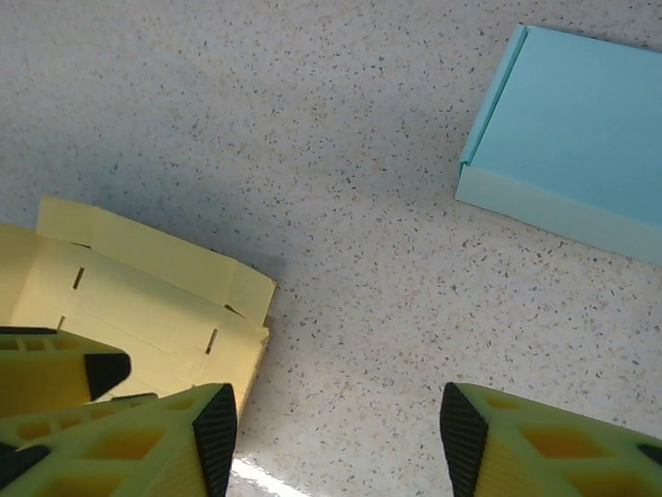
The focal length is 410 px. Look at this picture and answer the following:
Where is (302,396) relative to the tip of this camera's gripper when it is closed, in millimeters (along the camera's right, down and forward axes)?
(-23, 67, 195)

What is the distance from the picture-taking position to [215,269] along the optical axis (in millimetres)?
308

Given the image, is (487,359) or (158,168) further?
(158,168)

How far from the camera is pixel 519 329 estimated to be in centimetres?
26.1

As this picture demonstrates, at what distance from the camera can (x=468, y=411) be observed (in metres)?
0.076

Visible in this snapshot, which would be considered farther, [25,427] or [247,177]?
[247,177]

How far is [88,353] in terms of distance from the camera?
0.189 m

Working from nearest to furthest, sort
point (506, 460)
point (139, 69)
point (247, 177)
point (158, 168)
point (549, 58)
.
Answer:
point (506, 460) → point (549, 58) → point (247, 177) → point (158, 168) → point (139, 69)

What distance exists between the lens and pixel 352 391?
0.280m

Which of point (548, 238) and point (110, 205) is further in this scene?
point (110, 205)

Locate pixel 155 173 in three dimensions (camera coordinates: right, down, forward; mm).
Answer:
(-158, -71, 360)

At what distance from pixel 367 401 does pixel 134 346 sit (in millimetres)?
193

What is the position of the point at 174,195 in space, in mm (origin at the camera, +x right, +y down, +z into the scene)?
(-137, -50, 350)

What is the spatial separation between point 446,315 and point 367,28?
242 millimetres

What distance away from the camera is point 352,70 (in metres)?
0.331

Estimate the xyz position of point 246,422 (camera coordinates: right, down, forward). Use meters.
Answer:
(-0.062, 0.124, 0.293)

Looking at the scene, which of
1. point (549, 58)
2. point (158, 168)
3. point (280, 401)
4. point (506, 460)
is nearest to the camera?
point (506, 460)

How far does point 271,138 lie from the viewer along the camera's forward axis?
0.337m

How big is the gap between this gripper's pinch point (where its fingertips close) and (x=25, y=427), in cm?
11.7

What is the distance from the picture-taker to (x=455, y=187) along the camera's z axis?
290 mm

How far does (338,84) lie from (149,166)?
0.183 metres

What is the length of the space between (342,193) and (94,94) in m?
0.282

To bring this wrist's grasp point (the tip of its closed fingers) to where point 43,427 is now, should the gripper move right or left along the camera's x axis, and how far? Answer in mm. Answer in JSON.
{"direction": "left", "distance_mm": 102}

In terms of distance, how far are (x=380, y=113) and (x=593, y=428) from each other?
28.5 centimetres

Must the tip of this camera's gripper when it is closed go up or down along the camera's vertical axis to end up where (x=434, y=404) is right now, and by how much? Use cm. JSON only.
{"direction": "down", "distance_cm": 6.5}

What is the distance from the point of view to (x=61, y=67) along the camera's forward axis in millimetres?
418

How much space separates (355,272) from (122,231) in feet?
0.621
